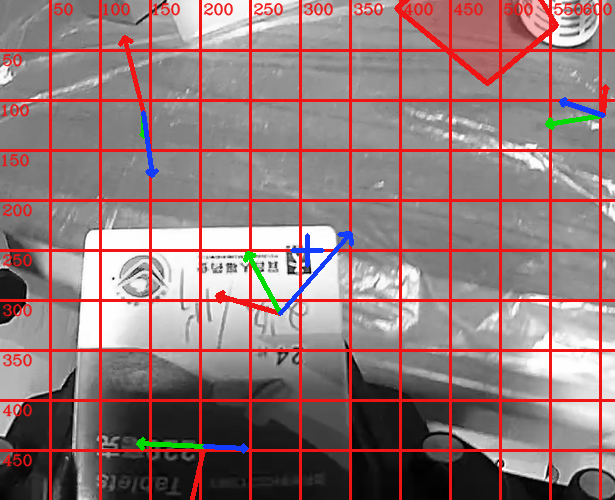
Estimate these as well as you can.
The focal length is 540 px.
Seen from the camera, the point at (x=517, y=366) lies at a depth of 15.3 centimeters.
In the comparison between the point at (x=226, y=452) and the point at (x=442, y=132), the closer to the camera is the point at (x=226, y=452).
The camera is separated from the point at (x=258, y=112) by 21.7 centimeters.
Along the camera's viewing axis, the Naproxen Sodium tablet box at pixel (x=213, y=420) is 8.0 centimeters out.
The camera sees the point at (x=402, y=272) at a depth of 17.4 centimeters.
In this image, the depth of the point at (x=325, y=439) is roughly 8.1 centimeters.
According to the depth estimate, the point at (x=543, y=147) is 19.0 centimeters from the camera.
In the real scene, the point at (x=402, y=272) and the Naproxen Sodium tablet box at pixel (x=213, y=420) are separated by 10.6 centimeters, point to point.
